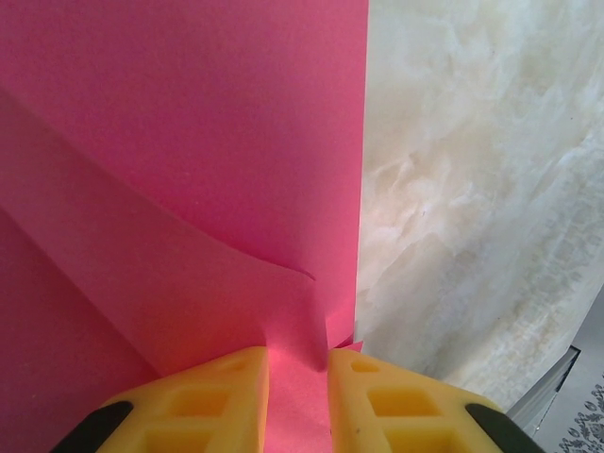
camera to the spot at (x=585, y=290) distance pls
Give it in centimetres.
37.1
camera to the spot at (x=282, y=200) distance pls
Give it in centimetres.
8.2
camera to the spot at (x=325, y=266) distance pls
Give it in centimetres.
10.0
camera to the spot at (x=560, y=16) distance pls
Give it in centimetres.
12.3
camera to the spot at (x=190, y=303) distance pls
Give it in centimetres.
7.7
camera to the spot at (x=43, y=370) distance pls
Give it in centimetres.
6.5
